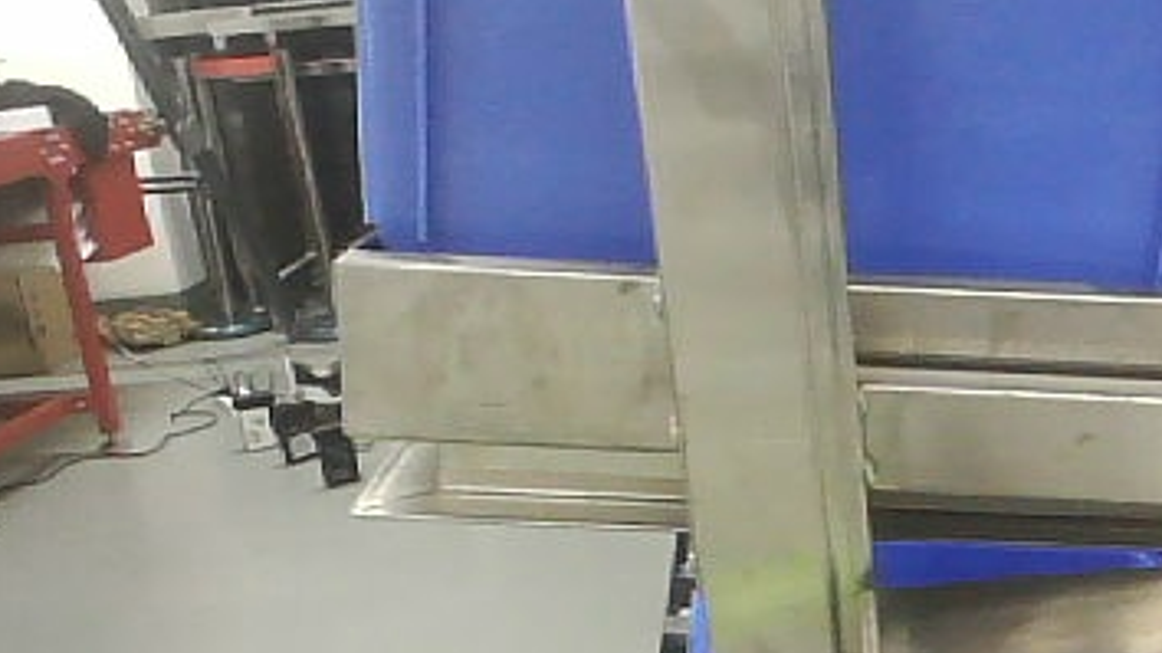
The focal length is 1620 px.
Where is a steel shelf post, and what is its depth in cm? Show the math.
Pixel: (743, 333)
Endpoints: (677, 387), (853, 370)
Size in the image = sqrt((853 - 677)^2 + (387 - 370)^2) = 177 px
Real size ≈ 6.1 cm
Depth = focal length * real size / size in the image = 1620 * 6.1 / 177 = 55.8 cm
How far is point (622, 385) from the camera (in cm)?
60.6
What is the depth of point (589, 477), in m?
0.63
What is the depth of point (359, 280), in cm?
59.1
